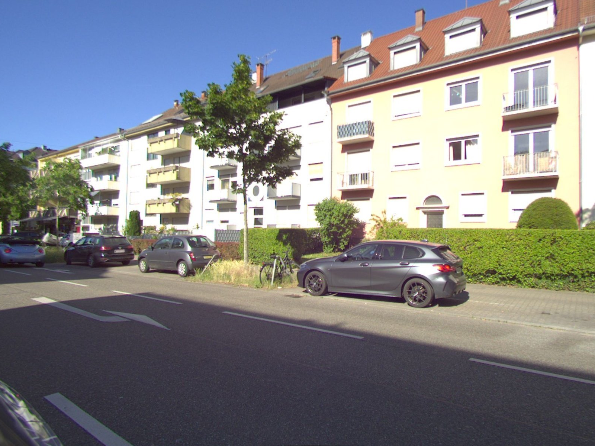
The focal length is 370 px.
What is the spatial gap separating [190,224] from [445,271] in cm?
2862

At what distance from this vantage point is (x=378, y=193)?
22060 mm

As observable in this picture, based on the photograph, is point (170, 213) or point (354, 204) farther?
point (170, 213)

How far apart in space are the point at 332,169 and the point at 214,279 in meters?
13.9

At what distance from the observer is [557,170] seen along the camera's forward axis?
53.4 ft

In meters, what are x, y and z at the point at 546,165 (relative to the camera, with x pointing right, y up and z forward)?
(11.15, 2.48, 16.09)

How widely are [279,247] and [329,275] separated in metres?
7.74

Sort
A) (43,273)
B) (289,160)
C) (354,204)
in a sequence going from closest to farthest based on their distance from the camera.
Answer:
(289,160)
(43,273)
(354,204)

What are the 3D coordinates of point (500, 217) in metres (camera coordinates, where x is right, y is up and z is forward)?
(10.03, 0.26, 17.89)

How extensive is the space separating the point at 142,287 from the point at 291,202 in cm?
1582

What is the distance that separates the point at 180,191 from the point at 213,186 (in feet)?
15.1

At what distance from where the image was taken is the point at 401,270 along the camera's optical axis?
26.7 ft

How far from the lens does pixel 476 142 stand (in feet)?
63.1

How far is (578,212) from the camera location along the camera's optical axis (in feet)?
52.2

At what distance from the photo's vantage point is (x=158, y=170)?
3392 cm

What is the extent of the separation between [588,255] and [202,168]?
28593 mm

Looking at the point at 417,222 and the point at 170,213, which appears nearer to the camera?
the point at 417,222

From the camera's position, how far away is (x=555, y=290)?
33.7 ft

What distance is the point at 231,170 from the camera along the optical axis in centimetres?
3030

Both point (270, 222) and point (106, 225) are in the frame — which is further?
point (106, 225)

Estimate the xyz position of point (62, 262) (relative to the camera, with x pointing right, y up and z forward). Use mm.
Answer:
(-11973, -1946, 19469)

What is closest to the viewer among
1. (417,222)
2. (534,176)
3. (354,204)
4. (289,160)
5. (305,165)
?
(289,160)

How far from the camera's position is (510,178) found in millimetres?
17067
